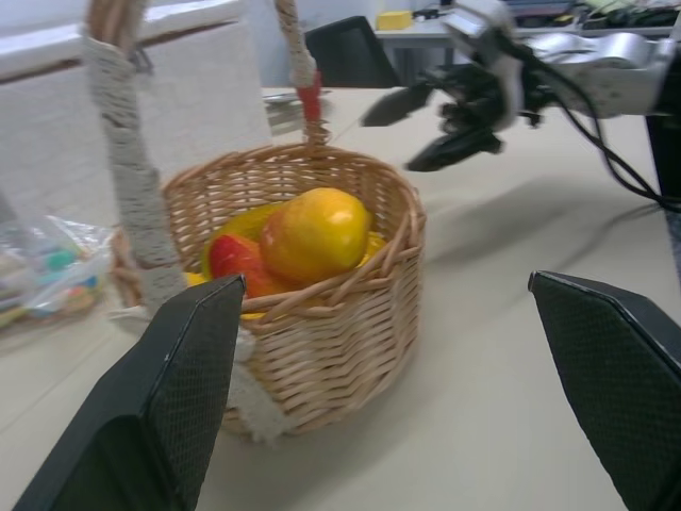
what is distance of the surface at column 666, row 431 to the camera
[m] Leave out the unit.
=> 0.061
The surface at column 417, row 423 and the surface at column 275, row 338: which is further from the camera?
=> surface at column 417, row 423
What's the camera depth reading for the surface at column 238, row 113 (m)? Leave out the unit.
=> 0.576
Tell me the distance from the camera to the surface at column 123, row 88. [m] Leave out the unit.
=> 0.127
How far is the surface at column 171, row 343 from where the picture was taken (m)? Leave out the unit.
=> 0.066
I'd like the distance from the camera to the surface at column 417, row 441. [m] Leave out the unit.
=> 0.233
